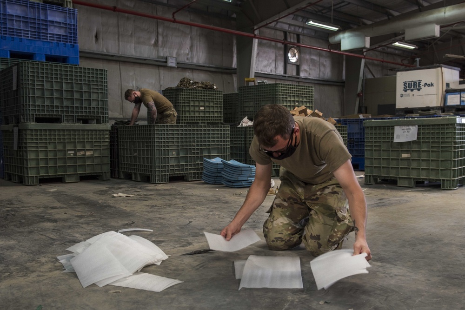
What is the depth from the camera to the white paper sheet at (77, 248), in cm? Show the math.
Edges: (66, 250), (90, 243)
Real size across the line of sight ≈ 19.7 cm
Size in the image = √((90 − 66)² + (250 − 243)²) = 25 px
Focal length ≈ 400 px
Depth = focal length × real size ÷ size in the image = 400 × 19.7 ÷ 25 = 315.2 cm
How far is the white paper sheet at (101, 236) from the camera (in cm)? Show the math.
Edges: (87, 242), (114, 231)
Real size across the line of sight ≈ 22.3 cm
Size in the image = √((114 − 87)² + (242 − 231)²) = 29 px
Depth = focal length × real size ÷ size in the image = 400 × 22.3 ÷ 29 = 307.6 cm
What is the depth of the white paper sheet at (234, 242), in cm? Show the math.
Edges: (207, 243), (260, 239)
Real size across the line of sight ≈ 37.6 cm
Size in the image = √((260 − 207)² + (243 − 239)²) = 53 px
Depth = focal length × real size ÷ size in the image = 400 × 37.6 ÷ 53 = 283.8 cm
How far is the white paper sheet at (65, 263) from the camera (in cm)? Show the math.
Edges: (69, 253), (69, 272)
Real size across the line of sight ≈ 13.8 cm
Size in the image = 272 − 253 = 19 px
Depth = focal length × real size ÷ size in the image = 400 × 13.8 ÷ 19 = 290.5 cm
